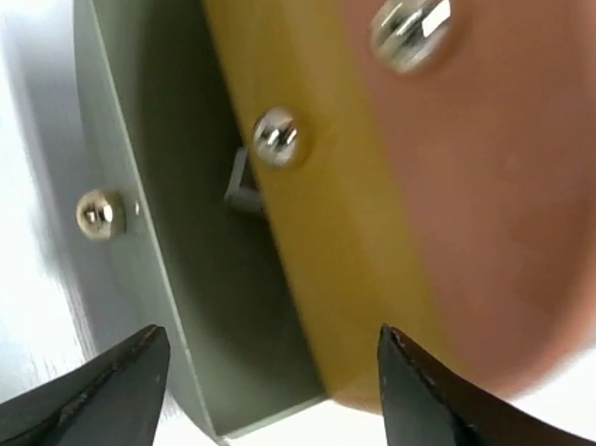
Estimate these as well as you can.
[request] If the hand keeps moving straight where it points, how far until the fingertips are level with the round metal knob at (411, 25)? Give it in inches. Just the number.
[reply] 2.3
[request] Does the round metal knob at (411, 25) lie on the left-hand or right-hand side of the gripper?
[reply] right
